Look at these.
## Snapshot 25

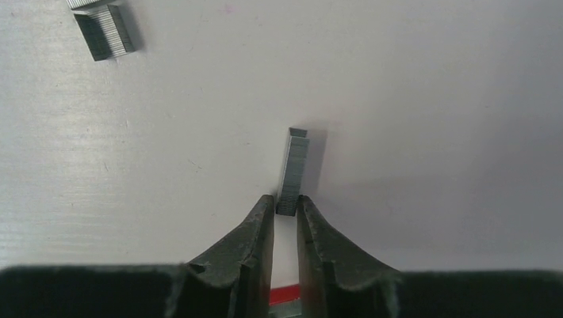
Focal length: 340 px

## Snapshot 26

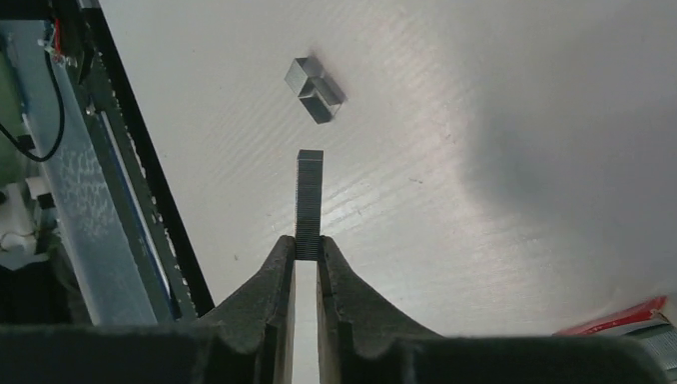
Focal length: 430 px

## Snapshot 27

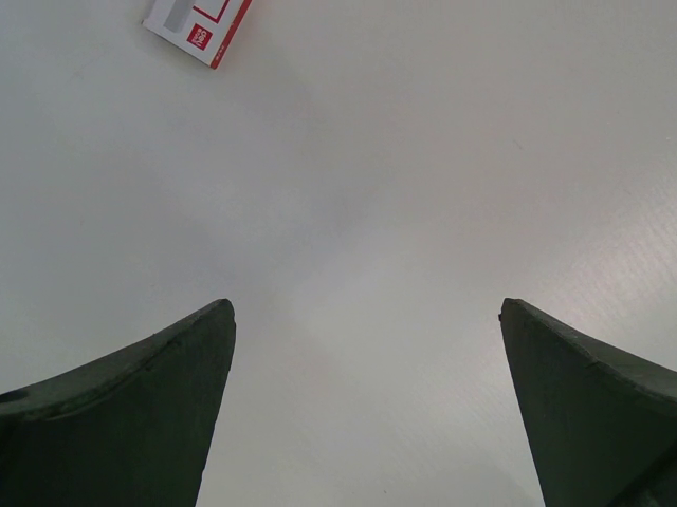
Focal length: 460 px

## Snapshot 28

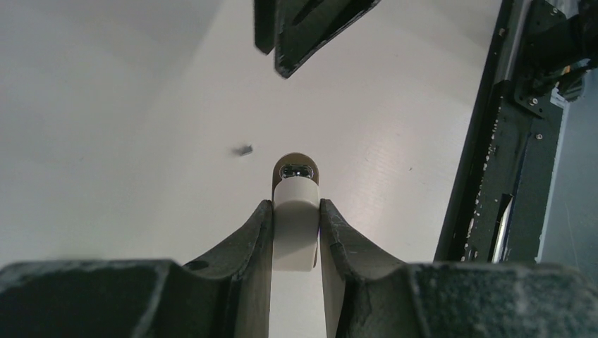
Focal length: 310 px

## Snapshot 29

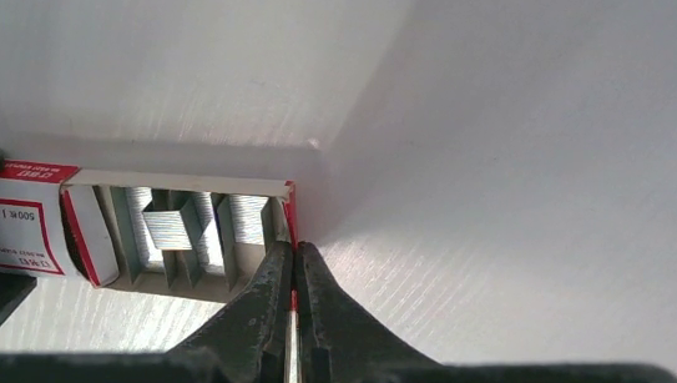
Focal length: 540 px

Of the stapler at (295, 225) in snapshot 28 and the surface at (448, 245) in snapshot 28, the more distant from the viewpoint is the surface at (448, 245) in snapshot 28.
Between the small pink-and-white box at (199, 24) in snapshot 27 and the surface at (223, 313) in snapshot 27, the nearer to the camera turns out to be the surface at (223, 313) in snapshot 27.
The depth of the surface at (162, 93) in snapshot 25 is 0.135 m.
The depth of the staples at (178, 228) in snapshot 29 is 0.145 m.
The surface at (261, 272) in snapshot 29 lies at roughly 0.116 m from the camera.
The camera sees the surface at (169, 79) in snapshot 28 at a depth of 0.322 m.
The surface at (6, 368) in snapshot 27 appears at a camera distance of 0.288 m.
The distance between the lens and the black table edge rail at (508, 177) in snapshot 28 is 0.432 m.
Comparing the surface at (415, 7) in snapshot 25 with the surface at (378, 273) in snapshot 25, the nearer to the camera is the surface at (378, 273) in snapshot 25.
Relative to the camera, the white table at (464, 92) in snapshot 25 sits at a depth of 0.136 m.
